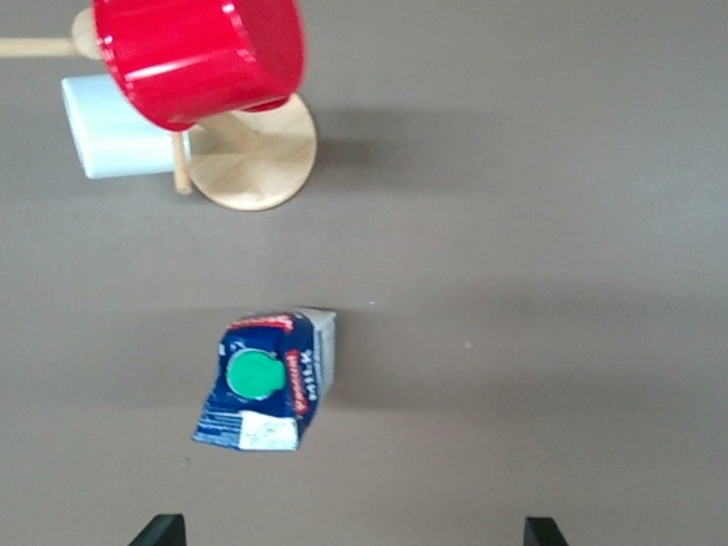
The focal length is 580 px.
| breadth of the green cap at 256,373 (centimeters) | 3.7 |
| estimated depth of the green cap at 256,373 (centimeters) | 37.3 |
